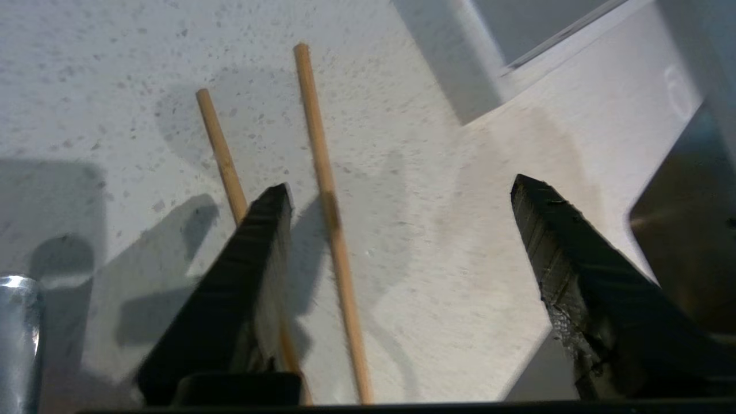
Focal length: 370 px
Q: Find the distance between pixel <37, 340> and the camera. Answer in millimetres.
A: 134
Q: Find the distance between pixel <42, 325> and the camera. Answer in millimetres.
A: 139
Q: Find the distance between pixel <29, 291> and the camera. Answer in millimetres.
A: 136
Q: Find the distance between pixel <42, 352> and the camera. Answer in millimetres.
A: 137
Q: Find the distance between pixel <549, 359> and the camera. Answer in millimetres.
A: 262
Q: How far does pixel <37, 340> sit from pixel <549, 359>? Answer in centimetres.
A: 28.6
